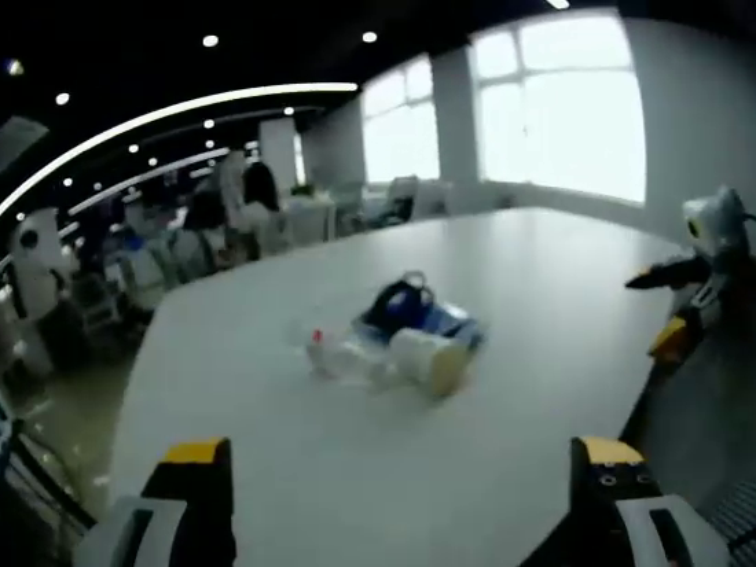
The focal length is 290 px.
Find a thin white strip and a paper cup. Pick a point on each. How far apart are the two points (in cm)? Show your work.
Thin white strip: pixel (312, 87), depth ~ 331.9 cm
Paper cup: pixel (432, 360), depth ~ 32.2 cm
Difference across the image ~ 391.6 cm
Depth difference = 331.9 - 32.2 = 299.7 cm
Distance = sqrt(difference across the image**2 + depth difference**2) = sqrt(391.6**2 + 299.7**2) = 493.1 cm
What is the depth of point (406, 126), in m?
3.375
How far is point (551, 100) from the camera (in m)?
1.760
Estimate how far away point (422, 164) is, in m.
3.416
